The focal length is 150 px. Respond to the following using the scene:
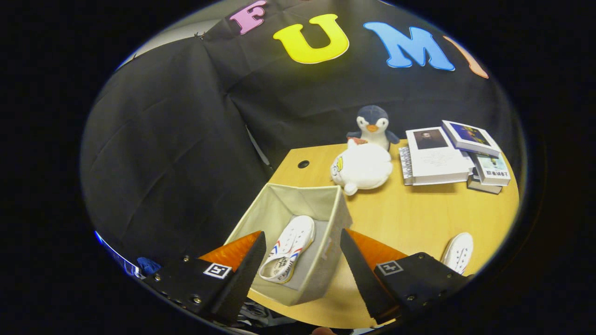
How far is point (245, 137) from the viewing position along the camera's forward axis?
927mm

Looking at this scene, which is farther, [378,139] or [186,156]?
[186,156]

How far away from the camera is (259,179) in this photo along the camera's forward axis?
1052mm

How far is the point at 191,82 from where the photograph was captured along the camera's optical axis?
0.50 m

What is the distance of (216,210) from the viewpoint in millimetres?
767

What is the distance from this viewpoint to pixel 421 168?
30.7 cm

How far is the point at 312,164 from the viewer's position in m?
0.69

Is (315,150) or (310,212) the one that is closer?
(310,212)

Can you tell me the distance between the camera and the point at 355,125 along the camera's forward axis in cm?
68.0

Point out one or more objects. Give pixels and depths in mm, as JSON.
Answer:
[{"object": "storage box", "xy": [335, 226], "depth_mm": 237}, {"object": "table", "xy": [396, 223], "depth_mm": 311}]

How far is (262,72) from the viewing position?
0.60 metres

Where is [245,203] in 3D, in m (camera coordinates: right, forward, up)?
(-0.379, 0.958, -0.231)

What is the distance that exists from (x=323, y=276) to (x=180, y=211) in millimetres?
755

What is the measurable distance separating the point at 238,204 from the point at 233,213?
7.5cm

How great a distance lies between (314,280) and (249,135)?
38.66 inches

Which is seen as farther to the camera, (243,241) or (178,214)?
(178,214)

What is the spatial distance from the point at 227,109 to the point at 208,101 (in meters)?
0.15

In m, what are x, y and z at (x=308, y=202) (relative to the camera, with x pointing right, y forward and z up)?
(0.014, 0.347, -0.077)
